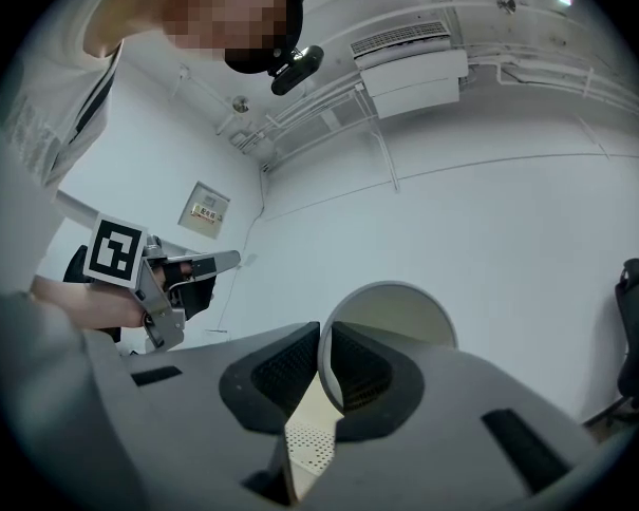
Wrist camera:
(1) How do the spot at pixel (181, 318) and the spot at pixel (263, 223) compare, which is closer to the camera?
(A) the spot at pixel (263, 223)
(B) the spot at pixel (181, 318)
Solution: B
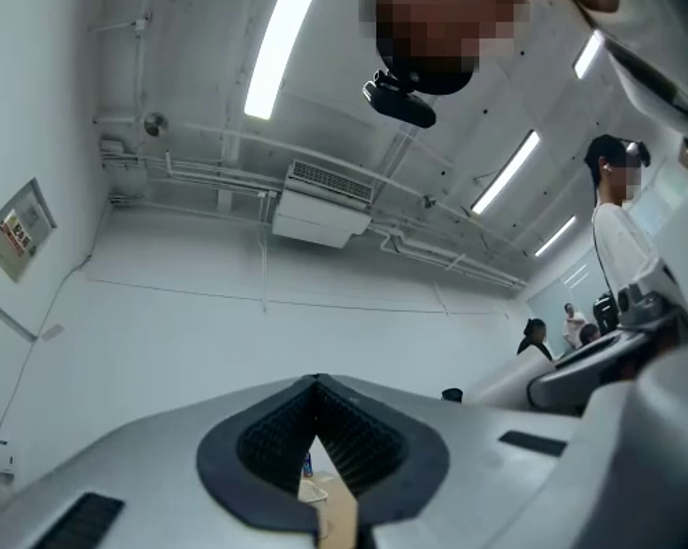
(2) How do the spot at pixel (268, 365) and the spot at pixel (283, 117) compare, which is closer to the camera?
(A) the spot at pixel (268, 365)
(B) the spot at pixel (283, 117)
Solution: A
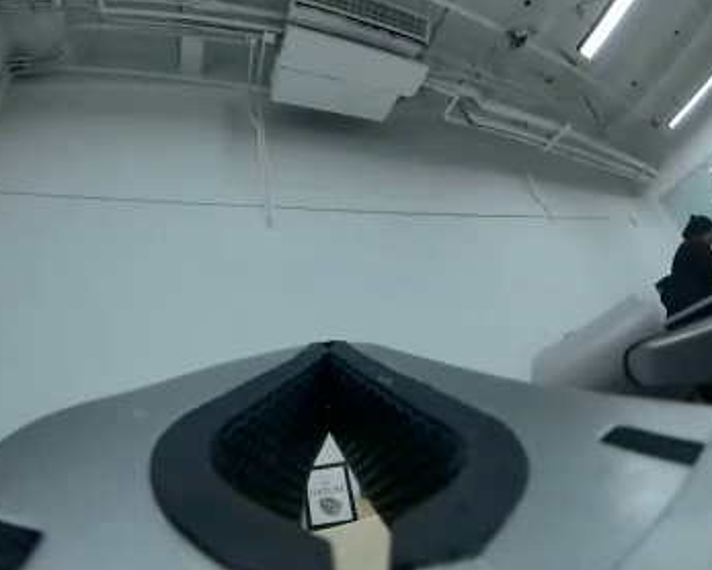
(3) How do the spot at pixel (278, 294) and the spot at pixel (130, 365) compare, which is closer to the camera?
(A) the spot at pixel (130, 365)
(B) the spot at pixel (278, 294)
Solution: A
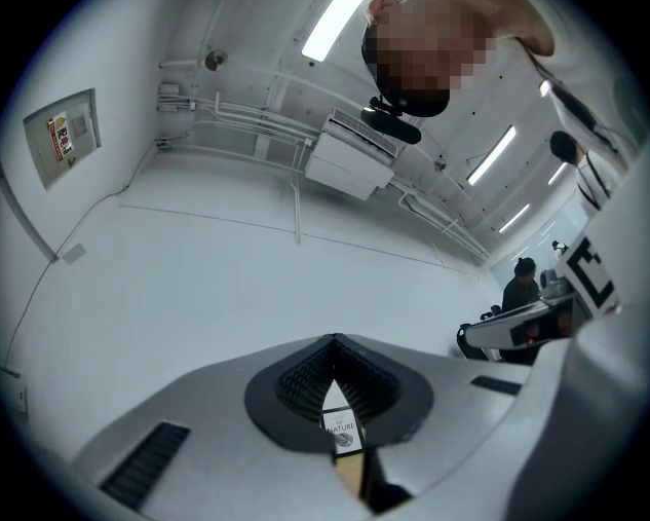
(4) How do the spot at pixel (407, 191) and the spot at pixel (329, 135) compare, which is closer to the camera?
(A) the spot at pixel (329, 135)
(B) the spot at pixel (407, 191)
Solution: A
